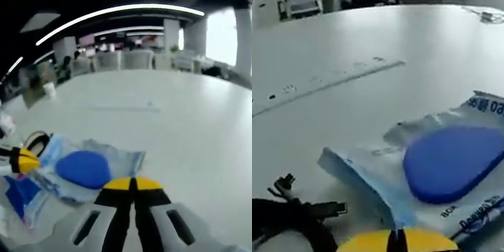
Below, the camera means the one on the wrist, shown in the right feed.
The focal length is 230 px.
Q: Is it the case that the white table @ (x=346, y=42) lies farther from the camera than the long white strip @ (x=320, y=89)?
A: yes
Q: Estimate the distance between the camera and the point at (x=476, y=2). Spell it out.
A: two hundred centimetres
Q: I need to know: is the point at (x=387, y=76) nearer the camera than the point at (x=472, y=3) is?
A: yes
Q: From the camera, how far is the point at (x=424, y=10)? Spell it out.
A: ninety-one centimetres
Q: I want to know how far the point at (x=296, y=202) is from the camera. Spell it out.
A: fifteen centimetres
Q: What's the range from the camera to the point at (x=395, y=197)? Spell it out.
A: sixteen centimetres
